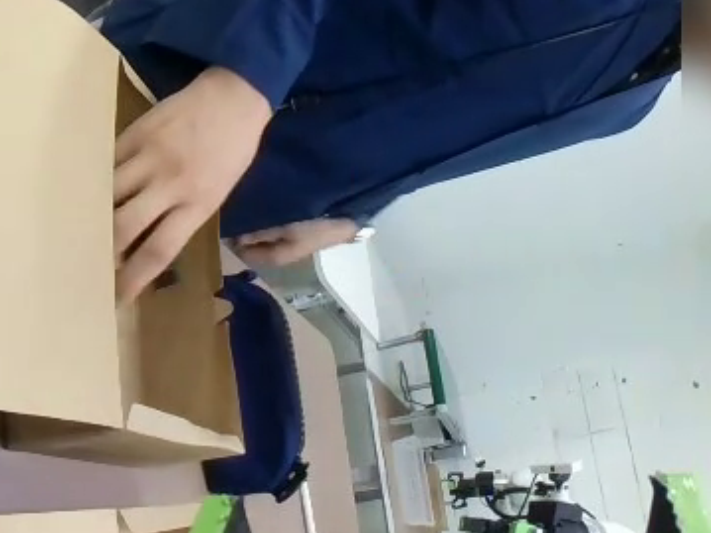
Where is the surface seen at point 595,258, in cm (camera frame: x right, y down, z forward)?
(128.6, -5.0, 372.1)

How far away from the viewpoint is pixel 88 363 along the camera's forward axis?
13.58 inches

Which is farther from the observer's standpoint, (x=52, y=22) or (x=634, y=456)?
(x=634, y=456)

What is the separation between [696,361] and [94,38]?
3.568 m

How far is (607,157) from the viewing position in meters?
3.024

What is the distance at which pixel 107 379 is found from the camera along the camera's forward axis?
35.9 centimetres

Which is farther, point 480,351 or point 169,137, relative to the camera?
point 480,351

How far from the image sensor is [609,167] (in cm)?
309.9

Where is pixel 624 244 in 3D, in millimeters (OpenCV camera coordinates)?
(1439, -127, 3666)

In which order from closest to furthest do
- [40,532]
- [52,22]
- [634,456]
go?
[40,532] < [52,22] < [634,456]

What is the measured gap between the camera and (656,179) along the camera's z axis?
316.4 centimetres

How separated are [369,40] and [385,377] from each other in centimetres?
155.1

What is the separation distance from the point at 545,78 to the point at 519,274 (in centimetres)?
314.6

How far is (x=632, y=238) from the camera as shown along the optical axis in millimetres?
3621

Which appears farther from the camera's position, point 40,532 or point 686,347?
point 686,347

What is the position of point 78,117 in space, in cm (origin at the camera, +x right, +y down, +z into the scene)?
(-15.9, -8.5, 38.4)

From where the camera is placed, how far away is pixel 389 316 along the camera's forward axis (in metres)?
2.160

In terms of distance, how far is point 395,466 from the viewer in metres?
2.011

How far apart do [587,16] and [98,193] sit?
0.505 meters

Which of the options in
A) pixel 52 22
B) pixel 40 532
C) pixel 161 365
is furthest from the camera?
pixel 161 365

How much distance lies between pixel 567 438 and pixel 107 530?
3.318 metres

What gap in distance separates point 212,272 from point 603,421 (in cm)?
316.6

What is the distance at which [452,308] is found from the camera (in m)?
3.770
